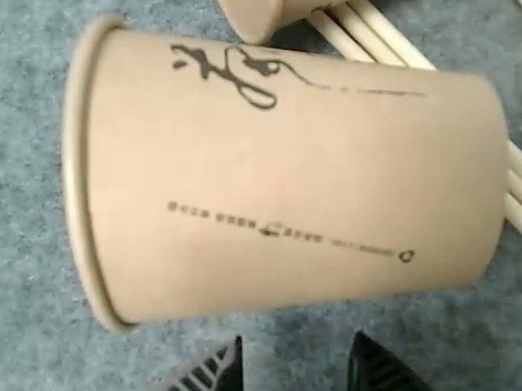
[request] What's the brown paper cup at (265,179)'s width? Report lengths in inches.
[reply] 2.1 in
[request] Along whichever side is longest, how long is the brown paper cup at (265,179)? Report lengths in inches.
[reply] 3.3 in
